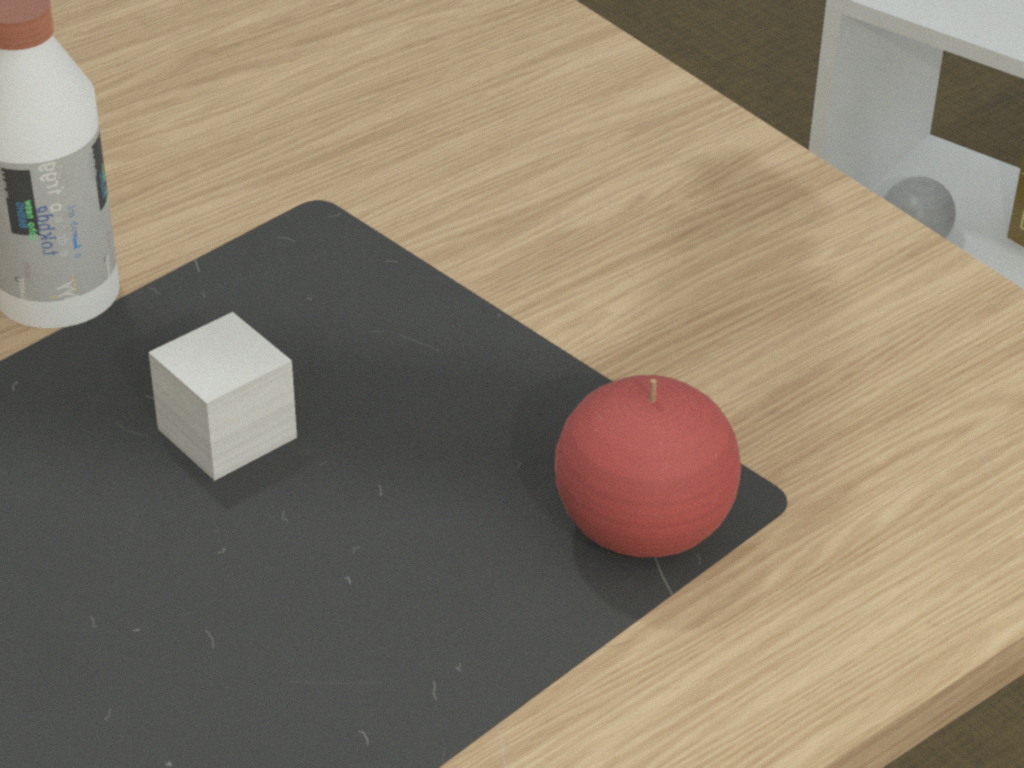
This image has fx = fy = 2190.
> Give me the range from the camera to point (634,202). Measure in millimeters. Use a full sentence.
In this image, the depth of point (634,202) is roughly 1072 millimeters.
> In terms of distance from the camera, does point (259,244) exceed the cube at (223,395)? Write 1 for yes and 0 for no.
1
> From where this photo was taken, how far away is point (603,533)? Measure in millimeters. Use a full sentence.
The picture puts point (603,533) at a depth of 854 millimeters.
